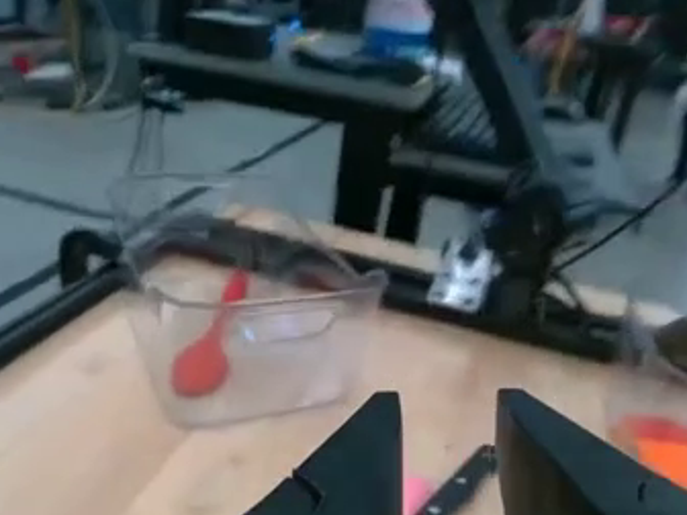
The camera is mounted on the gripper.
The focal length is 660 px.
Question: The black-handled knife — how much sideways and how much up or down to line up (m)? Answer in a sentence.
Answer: For the TCP to aim directly at the black-handled knife, the required in-plane correction is 0.037 meters right and 0.213 meters down.

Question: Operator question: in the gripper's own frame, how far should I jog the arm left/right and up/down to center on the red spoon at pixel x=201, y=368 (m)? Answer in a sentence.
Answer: The alignment correction needed for the red spoon at pixel x=201, y=368 in the gripper's own frame is 0.133 meters left and 0.143 meters down.

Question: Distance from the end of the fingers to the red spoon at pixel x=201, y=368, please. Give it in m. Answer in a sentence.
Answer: The red spoon at pixel x=201, y=368 lies roughly 0.363 meters from the fingertips.

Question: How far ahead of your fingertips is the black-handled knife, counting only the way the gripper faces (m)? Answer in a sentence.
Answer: The forward distance from the fingertips along the gripper's axis to the black-handled knife is 0.266 meters.

